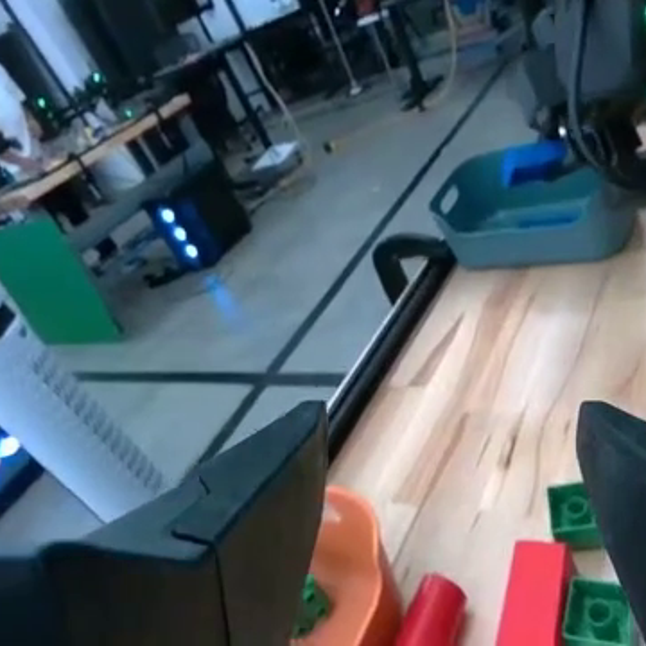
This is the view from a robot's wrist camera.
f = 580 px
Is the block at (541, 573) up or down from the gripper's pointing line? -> You'd move down.
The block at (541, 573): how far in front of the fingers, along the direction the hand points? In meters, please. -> About 0.147 meters, forward only.
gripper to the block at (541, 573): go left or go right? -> Right, judging by the image.
